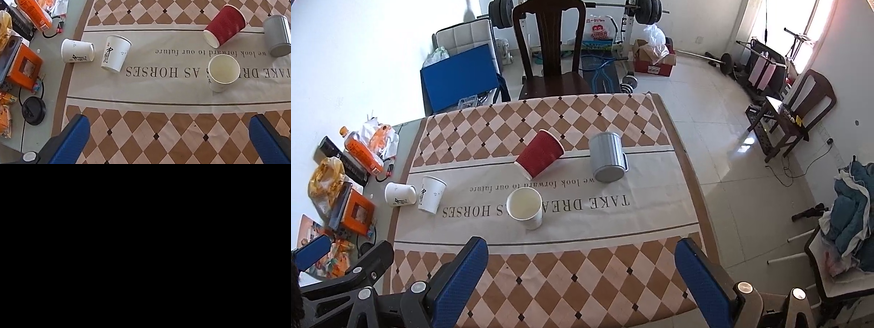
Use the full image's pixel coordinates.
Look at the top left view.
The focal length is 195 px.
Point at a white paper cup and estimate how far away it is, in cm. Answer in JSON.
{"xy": [223, 73], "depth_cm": 45.7}
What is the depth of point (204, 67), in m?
0.545
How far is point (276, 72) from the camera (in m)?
0.522
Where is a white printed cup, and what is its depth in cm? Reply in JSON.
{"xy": [116, 54], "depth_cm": 51.5}
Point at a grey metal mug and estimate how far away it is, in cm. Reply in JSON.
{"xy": [277, 40], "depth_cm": 49.2}
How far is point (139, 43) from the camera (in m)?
0.593
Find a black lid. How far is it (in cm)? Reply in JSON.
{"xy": [33, 111], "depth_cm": 48.1}
